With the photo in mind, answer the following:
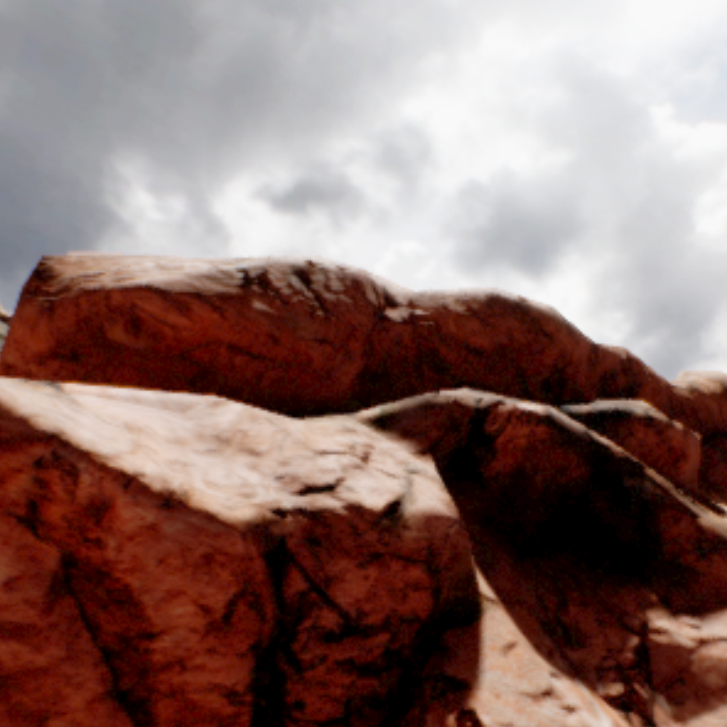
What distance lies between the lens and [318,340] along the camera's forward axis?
83.5ft

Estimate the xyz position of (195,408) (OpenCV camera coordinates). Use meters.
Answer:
(-3.99, 1.23, 19.37)

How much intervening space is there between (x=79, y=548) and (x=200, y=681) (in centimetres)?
317

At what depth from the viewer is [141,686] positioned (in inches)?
529

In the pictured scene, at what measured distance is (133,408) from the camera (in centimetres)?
1808

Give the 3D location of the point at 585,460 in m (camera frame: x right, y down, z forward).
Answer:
(5.99, 2.66, 20.55)

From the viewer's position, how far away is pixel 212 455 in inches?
676

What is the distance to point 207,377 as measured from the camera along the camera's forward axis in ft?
80.2

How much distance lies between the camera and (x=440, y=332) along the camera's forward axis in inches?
1038

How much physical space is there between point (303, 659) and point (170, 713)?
2.56 meters

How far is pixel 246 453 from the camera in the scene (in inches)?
698

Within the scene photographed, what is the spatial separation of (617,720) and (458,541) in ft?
15.9

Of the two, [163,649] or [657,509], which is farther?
[657,509]

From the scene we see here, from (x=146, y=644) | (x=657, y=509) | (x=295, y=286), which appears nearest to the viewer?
(x=146, y=644)

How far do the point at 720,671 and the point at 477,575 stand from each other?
578 centimetres

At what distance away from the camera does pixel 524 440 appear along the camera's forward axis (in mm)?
20369

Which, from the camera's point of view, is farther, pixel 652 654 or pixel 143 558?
pixel 652 654

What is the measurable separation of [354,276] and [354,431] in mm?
8402

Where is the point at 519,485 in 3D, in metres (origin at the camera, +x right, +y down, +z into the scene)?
(4.18, 3.30, 20.41)

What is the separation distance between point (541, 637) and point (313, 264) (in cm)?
1602

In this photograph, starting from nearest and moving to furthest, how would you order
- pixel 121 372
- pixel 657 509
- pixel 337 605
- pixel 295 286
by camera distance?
pixel 337 605 → pixel 657 509 → pixel 121 372 → pixel 295 286

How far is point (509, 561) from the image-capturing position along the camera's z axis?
1826 cm

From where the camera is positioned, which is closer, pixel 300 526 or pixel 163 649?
pixel 163 649
